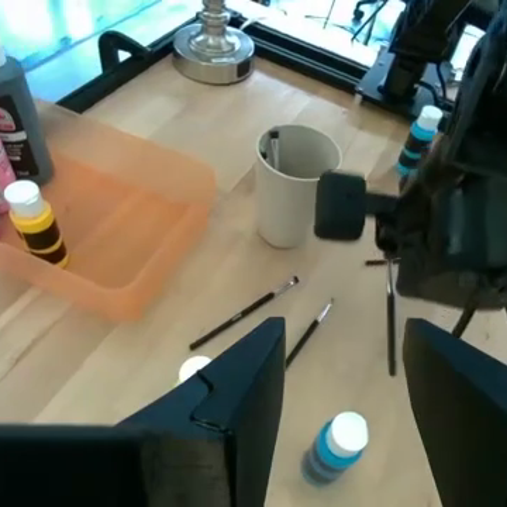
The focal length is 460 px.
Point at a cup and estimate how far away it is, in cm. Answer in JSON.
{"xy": [307, 149], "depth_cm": 48.7}
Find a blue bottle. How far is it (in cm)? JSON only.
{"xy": [424, 128], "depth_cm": 59.2}
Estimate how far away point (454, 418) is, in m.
0.078
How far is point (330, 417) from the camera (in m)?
0.418
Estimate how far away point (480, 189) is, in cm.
25.5
